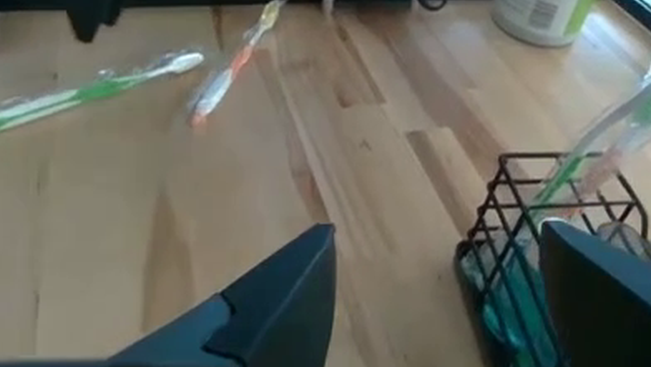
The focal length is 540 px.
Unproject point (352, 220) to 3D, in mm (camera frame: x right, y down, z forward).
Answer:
(21, 25, 384)

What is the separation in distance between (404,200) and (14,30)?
37.2 centimetres

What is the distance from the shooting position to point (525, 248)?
0.273 meters

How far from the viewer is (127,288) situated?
13.21 inches

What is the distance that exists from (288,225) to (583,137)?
0.204 metres

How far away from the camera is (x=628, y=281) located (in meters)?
0.073

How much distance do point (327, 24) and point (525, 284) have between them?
37.6cm

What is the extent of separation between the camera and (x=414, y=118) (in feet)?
1.533

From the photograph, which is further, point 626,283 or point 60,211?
point 60,211

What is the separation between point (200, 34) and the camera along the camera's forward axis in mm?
522

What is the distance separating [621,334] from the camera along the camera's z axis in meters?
0.072

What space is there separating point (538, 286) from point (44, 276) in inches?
10.97

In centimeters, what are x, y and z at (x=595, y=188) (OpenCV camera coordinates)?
(14.4, 0.3, 27.0)

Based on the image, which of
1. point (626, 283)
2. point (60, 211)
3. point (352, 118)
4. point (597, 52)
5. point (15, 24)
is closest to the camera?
point (626, 283)

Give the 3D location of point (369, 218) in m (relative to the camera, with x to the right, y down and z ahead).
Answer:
(0.033, 0.024, 0.387)

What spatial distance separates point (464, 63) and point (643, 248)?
0.309 m

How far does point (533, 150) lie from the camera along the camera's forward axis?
0.455 metres

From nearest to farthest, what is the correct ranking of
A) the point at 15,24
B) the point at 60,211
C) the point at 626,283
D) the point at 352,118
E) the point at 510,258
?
1. the point at 626,283
2. the point at 510,258
3. the point at 60,211
4. the point at 352,118
5. the point at 15,24

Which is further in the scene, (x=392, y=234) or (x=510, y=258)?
(x=392, y=234)

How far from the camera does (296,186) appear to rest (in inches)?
15.76

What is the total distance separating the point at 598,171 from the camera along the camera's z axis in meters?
0.262

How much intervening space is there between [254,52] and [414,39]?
0.170m

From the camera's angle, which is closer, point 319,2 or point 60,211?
point 60,211
